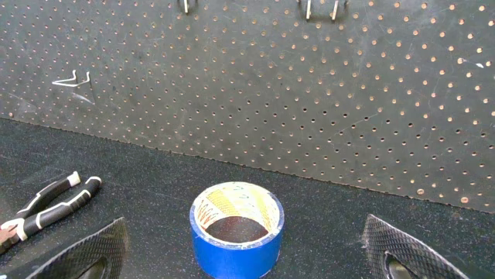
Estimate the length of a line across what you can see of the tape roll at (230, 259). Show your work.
Actual size ≈ 8.5 cm
Edges: (192, 230), (282, 230)
Apparent size = 282 − 192 = 90 px
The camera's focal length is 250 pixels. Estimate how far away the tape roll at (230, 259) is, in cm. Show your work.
Distance = focal length × actual size ÷ apparent size = 250 × 8.5 ÷ 90 = 23.6 cm
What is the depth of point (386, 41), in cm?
27.7
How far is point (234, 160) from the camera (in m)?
0.40
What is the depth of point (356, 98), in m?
0.31
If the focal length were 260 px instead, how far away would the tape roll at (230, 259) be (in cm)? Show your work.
Distance = focal length × actual size ÷ apparent size = 260 × 8.5 ÷ 90 = 24.6 cm
